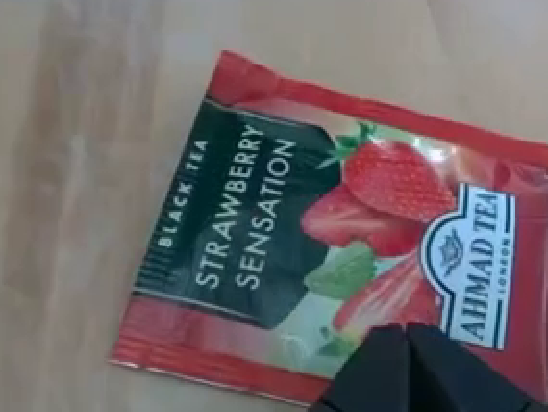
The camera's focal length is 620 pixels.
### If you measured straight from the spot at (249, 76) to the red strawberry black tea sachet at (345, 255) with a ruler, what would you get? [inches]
2.1 inches

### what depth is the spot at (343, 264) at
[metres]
0.128 metres

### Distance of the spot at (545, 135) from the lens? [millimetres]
166 millimetres

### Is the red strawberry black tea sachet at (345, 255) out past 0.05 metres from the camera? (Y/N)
Y

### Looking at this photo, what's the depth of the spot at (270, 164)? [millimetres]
140 millimetres

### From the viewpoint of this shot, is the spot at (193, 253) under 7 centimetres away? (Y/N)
N

